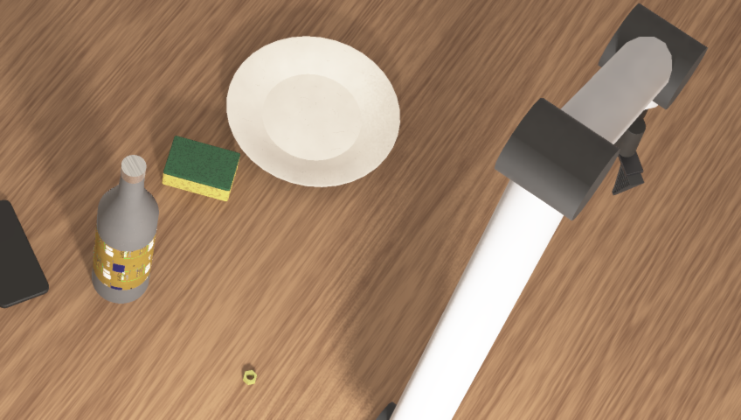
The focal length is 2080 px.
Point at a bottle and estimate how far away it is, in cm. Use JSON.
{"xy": [125, 235], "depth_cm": 256.6}
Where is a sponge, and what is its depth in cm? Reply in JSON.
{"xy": [201, 168], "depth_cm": 280.6}
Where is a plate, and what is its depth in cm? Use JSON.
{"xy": [313, 111], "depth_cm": 291.3}
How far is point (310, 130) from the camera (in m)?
2.90
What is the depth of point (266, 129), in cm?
288.7
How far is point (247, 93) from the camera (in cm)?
290.0
